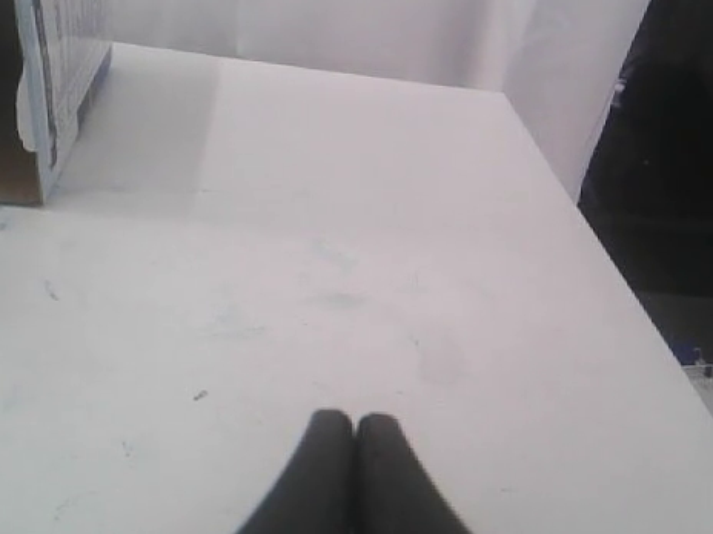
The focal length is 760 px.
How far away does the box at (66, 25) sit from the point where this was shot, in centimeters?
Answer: 49.5 cm
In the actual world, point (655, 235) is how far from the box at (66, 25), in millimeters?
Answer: 2124 mm
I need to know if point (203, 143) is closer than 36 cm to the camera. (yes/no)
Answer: No
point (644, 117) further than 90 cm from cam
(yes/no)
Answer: Yes
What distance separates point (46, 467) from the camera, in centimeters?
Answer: 30.9 cm
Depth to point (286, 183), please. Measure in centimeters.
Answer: 57.0 cm
